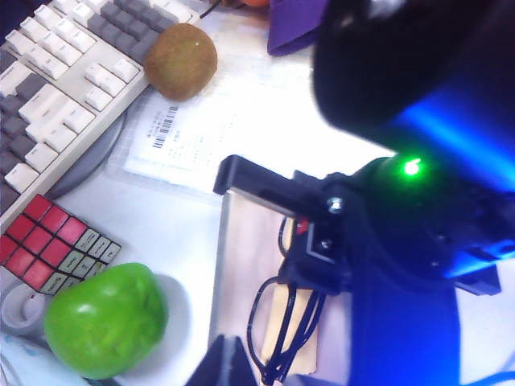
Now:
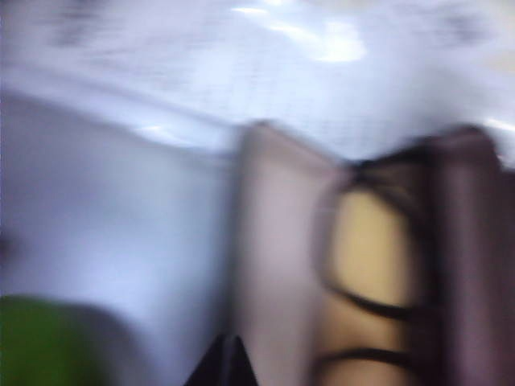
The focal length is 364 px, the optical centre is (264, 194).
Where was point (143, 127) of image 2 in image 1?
[185, 185]
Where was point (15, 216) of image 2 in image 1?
[126, 233]
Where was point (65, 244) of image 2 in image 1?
[149, 245]
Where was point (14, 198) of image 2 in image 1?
[126, 224]
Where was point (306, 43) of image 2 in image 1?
[271, 130]
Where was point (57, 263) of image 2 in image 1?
[145, 255]
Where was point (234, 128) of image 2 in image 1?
hidden
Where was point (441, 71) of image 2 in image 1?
[353, 137]
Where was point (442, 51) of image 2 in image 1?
hidden
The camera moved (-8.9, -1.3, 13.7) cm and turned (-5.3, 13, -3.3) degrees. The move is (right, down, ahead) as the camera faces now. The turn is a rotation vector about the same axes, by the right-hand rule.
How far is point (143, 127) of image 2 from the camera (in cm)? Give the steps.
In image 1: (185, 185)
Lens distortion: small
Without the rotation = (185, 185) rotated by (5.3, -13, 3.3) degrees = (93, 141)
Disparity in x = 93 − 143 = -50 px
Pixels from centre = 93 − 264 = -171 px
Depth = (focal length × move right − pixels from centre × move ahead) ÷ disparity = (364 × (-8.9) − (-171) × 13.7) ÷ (-50) = (-3239.6 − (-2342.7)) ÷ (-50) = -896.9 ÷ (-50) = 17.9 cm
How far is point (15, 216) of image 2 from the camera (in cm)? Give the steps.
In image 1: (126, 233)
Lens distortion: small
Without the rotation = (126, 233) rotated by (5.3, -13, 3.3) degrees = (20, 190)
Disparity in y = 190 − 216 = -26 px
Pixels from centre = 190 − 194 = -4 px
Depth = (focal length × move down − pixels from centre × move ahead) ÷ disparity = (364 × (-1.3) − (-4) × 13.7) ÷ (-26) = (-473.2 − (-54.8)) ÷ (-26) = -418.4 ÷ (-26) = 16.1 cm
